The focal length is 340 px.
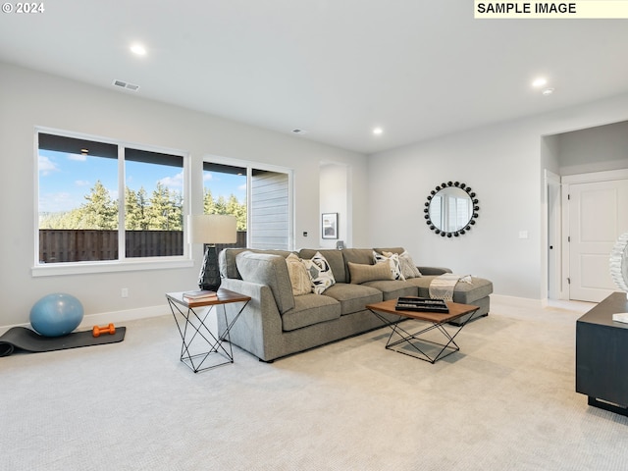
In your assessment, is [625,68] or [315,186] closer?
[625,68]

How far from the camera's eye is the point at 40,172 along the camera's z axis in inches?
149

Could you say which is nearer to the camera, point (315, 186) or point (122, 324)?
point (122, 324)

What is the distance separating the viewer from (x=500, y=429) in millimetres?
1813

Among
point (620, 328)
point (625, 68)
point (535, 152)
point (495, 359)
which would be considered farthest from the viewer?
point (535, 152)

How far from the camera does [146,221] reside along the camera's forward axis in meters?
4.46

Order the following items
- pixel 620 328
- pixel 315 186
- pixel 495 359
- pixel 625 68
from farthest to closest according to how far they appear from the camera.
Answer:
pixel 315 186 → pixel 625 68 → pixel 495 359 → pixel 620 328

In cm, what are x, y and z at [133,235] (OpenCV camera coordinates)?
(-234, 1, 436)

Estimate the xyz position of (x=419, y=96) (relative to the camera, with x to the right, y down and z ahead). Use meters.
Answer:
(1.35, -1.77, 4.29)

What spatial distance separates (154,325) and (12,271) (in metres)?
1.50

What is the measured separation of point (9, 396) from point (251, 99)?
3.73 m

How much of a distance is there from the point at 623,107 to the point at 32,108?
6.91 meters

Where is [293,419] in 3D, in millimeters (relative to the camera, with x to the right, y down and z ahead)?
(-115, 1048, 1912)

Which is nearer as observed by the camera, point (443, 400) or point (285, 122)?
point (443, 400)

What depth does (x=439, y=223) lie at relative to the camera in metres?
6.02

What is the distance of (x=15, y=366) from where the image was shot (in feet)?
8.91

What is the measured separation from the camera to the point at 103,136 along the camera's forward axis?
13.2 ft

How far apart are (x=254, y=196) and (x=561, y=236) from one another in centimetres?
507

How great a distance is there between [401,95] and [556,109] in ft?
7.58

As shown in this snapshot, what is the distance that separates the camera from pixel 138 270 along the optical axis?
4.26 m

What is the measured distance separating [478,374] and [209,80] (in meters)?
3.92

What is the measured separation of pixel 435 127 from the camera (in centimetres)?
549

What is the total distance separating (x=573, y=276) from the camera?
5.39 metres
